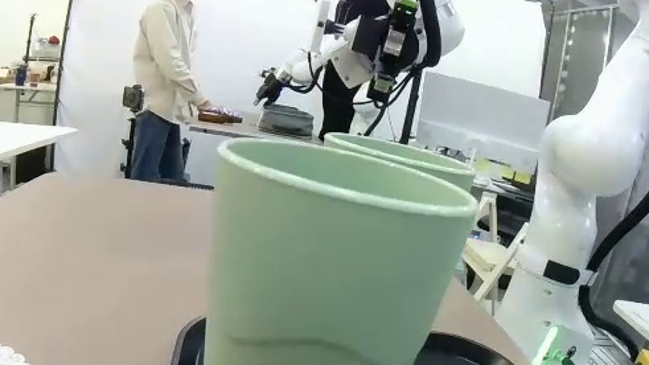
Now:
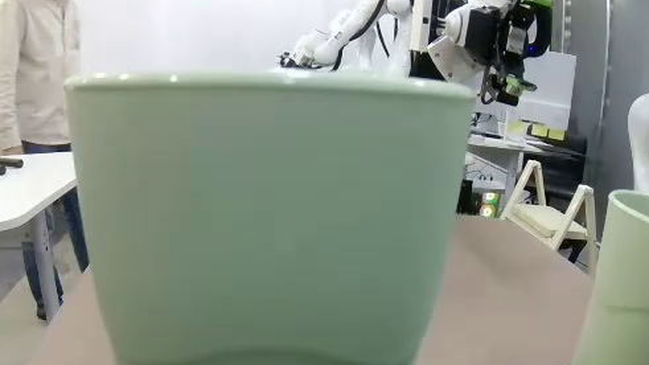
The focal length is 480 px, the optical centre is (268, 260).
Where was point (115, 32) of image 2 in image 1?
[118, 27]
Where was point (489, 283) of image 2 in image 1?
hidden
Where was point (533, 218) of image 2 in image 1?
[477, 252]
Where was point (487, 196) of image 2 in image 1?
hidden
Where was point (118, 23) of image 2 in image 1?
[122, 18]
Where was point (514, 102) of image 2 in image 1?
[385, 100]
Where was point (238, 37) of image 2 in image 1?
[234, 48]
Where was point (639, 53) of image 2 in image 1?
hidden
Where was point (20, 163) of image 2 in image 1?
out of view
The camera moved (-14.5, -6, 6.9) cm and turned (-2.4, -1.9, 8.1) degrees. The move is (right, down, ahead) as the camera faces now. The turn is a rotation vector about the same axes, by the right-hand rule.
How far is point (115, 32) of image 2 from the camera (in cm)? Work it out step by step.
Match in image 1: (118, 27)
Lens distortion: too large to triangulate
Depth by eye ≈ 271.1 cm
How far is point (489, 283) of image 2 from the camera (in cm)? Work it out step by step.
Match in image 1: hidden, so can't triangulate
Depth by eye ≈ 47.8 cm
